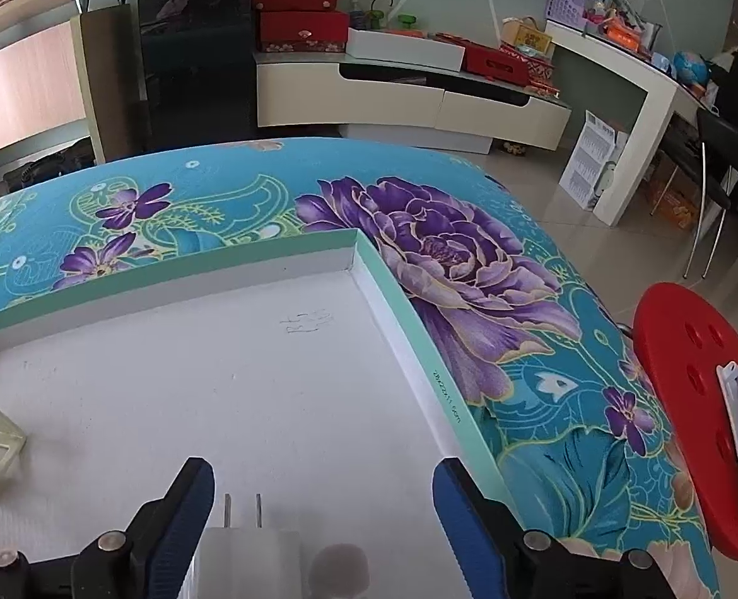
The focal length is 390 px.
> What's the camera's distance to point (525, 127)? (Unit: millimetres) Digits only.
1472
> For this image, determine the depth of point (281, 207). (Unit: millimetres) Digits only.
284
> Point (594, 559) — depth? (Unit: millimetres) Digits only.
62
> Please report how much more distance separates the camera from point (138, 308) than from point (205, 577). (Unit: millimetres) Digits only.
106
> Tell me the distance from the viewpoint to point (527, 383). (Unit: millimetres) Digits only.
203
